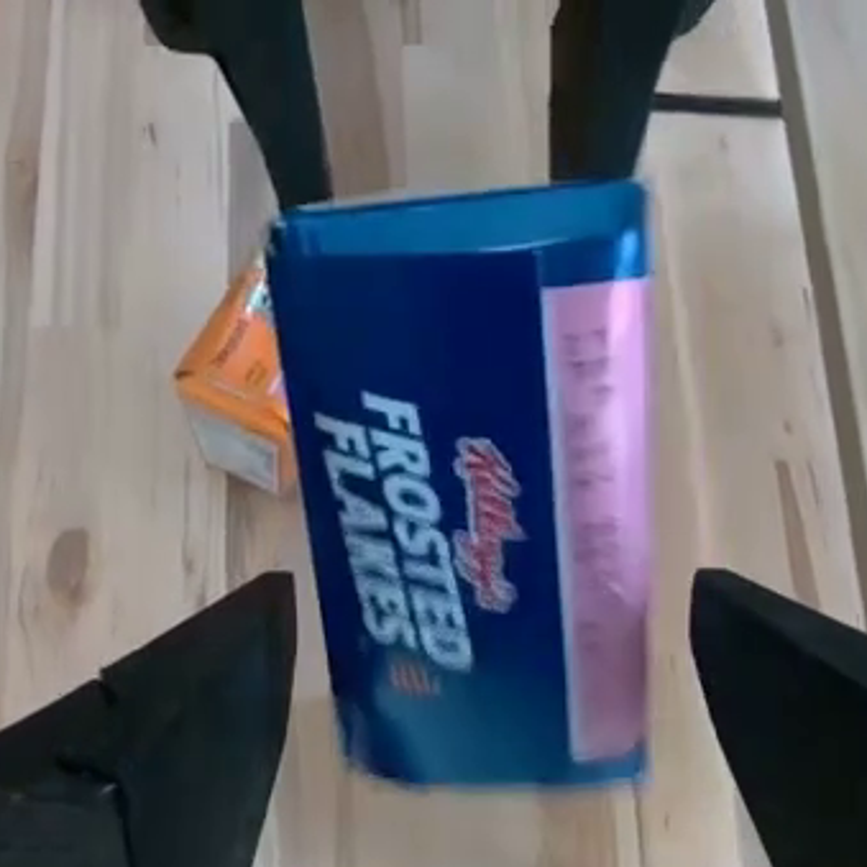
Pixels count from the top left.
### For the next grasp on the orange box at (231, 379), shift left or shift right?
That's left.

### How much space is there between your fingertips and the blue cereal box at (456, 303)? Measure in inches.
About 1.8 in.

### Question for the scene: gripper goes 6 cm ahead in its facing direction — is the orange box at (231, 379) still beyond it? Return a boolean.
true

